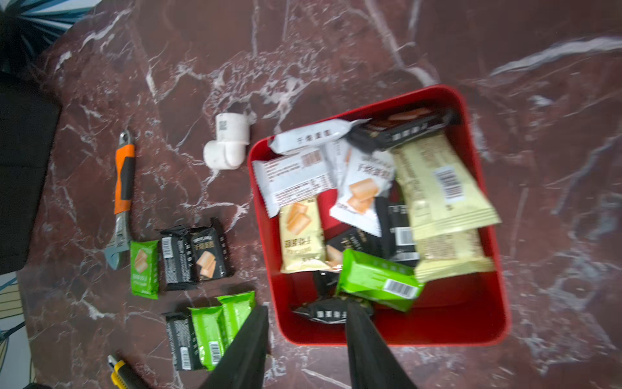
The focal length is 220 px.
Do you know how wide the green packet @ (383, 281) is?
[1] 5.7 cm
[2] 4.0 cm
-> 2
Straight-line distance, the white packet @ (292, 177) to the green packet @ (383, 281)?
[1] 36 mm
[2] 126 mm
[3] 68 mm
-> 2
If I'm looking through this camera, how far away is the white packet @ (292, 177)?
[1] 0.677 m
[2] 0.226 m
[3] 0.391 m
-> 2
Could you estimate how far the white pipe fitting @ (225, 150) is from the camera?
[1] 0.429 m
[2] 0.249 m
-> 2
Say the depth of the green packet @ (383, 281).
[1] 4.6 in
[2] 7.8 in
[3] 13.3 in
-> 2
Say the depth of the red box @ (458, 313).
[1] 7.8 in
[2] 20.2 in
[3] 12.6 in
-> 1
